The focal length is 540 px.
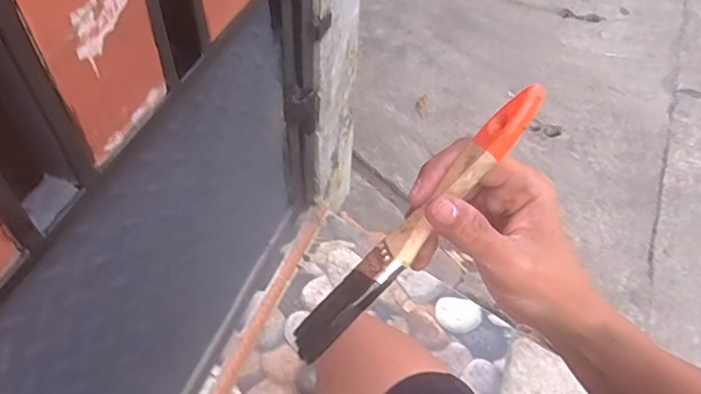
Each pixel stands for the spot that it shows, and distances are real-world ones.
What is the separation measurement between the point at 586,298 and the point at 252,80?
1.477 ft

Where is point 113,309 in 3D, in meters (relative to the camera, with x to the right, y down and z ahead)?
(-0.211, 0.100, 0.483)

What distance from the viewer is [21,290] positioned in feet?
1.186

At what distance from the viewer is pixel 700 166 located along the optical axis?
131.0cm

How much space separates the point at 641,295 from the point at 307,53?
82.7cm

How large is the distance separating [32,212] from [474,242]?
30.0cm

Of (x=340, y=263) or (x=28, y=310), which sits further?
(x=340, y=263)

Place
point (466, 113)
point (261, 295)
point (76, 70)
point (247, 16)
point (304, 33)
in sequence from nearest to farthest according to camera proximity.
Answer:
point (76, 70), point (247, 16), point (304, 33), point (261, 295), point (466, 113)

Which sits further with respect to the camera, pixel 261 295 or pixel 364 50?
pixel 364 50

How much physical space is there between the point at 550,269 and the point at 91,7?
313 millimetres

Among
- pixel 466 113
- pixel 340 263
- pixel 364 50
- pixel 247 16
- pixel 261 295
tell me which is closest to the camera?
pixel 247 16

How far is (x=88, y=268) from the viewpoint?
42.9 cm

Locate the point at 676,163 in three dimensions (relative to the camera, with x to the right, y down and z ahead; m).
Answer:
(0.798, -0.082, 1.324)

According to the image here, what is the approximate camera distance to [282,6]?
0.619 m

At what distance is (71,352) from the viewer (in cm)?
43.3

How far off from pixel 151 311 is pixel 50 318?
15.7 centimetres

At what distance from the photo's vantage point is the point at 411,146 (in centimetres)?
138.3

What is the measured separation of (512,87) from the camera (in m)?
1.540

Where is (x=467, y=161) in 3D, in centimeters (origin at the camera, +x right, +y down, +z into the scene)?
(5.6, -1.7, 25.7)

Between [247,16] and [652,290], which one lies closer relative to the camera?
[247,16]

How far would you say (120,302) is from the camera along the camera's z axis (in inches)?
19.34

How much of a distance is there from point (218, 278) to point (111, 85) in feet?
1.285

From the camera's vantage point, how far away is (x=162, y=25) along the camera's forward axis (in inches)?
16.30
